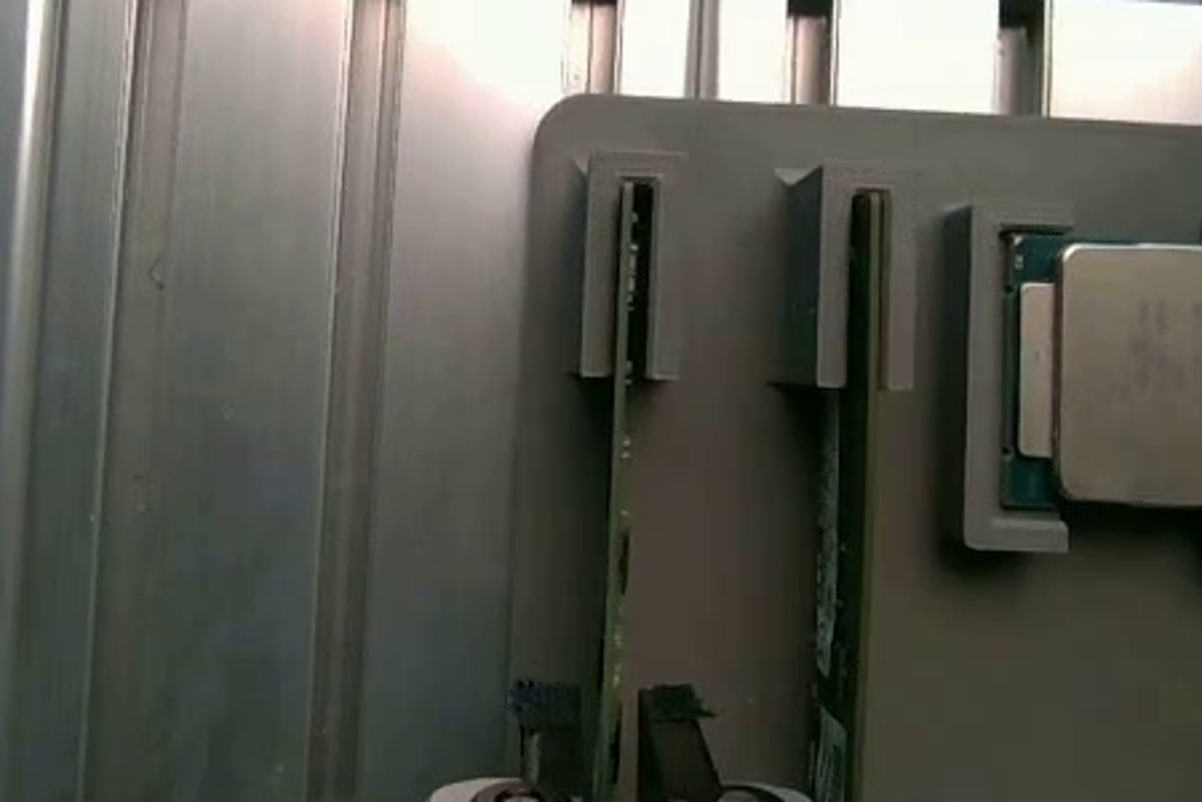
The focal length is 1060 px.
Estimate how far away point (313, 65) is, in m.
0.192
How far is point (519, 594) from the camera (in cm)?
18.4
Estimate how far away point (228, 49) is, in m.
0.192
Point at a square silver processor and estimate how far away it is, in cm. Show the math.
Pixel: (1168, 410)
Opposite edges: (1169, 247), (1169, 506)
Size in pixels = 506 - 247 = 259 px
Real size ≈ 4.2 cm
Distance from the camera = focal length · real size / size in pixels = 1060 · 4.2 / 259 = 17.2 cm
